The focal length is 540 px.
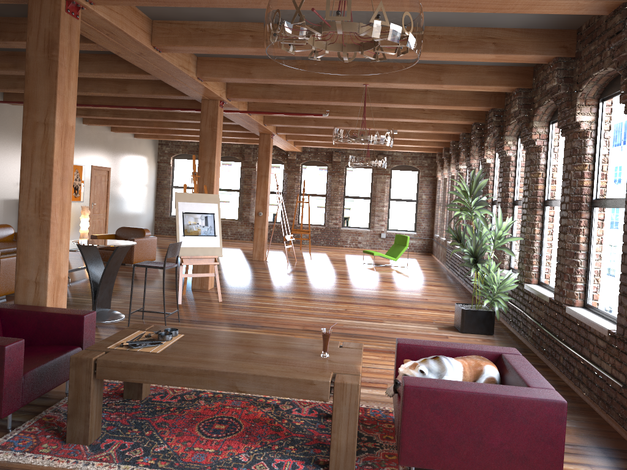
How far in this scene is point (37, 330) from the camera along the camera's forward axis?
4.17 meters

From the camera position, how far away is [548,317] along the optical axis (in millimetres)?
5762

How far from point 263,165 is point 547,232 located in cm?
787

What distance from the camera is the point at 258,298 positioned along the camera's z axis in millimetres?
8324

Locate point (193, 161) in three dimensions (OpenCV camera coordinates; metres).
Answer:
(-1.80, -0.73, 8.15)

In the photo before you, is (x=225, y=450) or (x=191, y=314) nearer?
(x=225, y=450)

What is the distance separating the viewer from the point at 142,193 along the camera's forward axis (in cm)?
1745

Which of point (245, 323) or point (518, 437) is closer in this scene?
point (518, 437)

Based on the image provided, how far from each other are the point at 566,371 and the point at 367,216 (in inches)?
504

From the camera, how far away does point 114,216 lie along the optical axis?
614 inches

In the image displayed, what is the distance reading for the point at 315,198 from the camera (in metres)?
18.0

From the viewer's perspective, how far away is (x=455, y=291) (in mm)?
10172

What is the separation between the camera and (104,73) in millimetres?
7400

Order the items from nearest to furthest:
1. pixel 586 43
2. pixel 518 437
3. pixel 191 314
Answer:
pixel 518 437
pixel 586 43
pixel 191 314

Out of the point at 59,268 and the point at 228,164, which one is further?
the point at 228,164

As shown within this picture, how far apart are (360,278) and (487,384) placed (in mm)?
8089

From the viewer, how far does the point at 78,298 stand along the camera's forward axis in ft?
24.9

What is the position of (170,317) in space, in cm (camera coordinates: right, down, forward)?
(-178, 134, 675)

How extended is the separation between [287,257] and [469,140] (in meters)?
4.94

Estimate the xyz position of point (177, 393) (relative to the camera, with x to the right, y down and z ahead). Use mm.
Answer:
(-1048, 1421, 4190)

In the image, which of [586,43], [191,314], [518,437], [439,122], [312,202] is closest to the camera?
[518,437]

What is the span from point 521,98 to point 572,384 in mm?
3520

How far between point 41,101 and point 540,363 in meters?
5.36
